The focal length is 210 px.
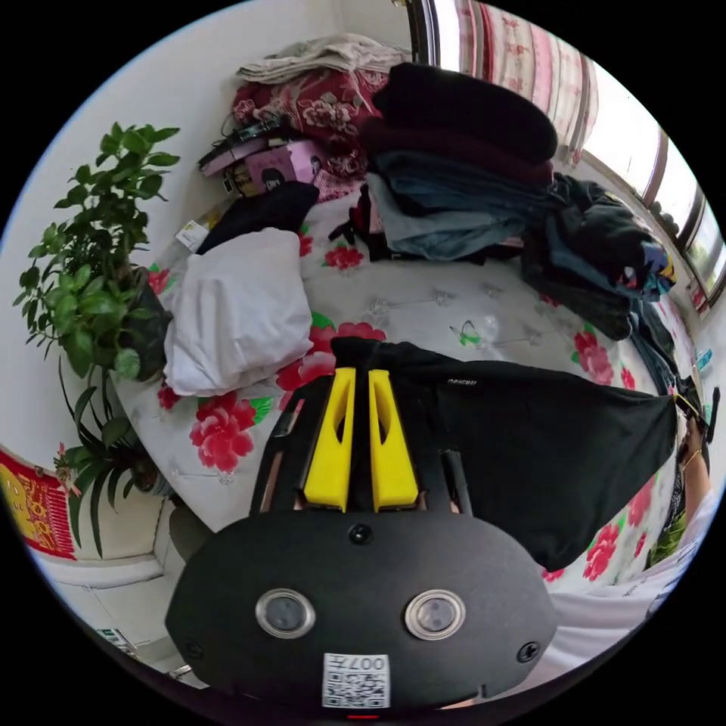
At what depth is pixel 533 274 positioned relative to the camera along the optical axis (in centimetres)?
41.9

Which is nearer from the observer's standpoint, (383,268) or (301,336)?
(301,336)

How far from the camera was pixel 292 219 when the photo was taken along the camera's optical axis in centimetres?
53.4

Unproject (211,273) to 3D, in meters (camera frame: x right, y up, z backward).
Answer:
(-0.292, 0.178, -0.311)

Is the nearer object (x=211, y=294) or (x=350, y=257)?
(x=211, y=294)

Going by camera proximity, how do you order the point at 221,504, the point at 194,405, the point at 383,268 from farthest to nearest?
the point at 383,268 > the point at 194,405 > the point at 221,504

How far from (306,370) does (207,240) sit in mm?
604

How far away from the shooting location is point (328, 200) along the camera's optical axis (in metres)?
0.644

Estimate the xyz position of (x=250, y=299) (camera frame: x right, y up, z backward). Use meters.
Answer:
(-0.183, 0.107, -0.294)

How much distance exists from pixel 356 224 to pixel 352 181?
44.3 cm

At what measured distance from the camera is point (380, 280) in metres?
0.451

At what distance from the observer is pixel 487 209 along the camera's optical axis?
337 millimetres

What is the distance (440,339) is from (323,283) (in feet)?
0.934

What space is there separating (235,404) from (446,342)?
0.417 metres

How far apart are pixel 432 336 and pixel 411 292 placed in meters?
0.115

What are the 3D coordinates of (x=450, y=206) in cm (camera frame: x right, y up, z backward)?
(17.2, 33.3, -34.5)

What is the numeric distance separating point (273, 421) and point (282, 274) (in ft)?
0.836

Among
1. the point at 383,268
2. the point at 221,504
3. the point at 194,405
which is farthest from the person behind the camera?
the point at 383,268

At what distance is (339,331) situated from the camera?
0.401 m

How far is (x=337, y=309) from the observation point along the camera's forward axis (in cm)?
42.2

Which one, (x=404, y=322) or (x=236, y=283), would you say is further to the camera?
(x=404, y=322)

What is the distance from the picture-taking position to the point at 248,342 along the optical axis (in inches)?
10.93

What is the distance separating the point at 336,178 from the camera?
66.0 centimetres
